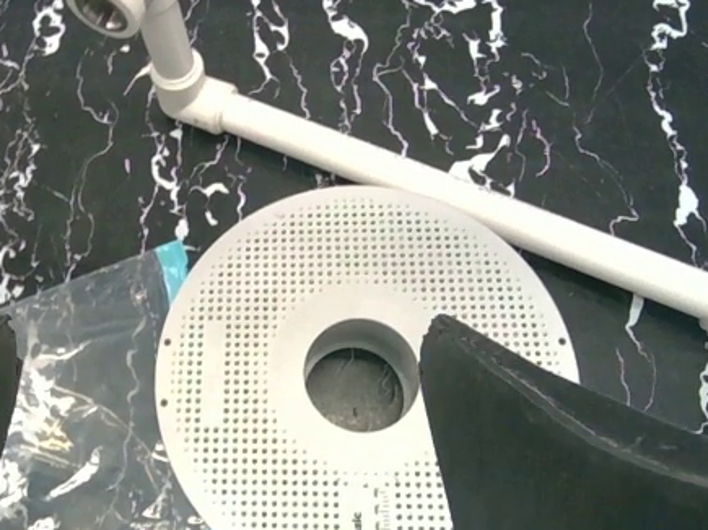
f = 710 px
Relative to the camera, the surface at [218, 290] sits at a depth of 355mm.
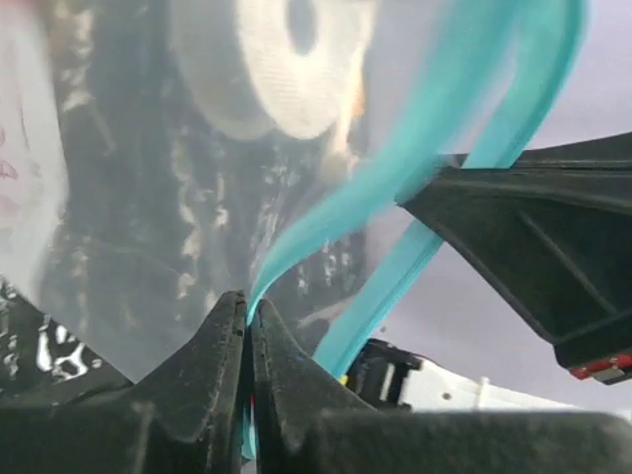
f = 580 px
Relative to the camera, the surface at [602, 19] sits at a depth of 712mm.
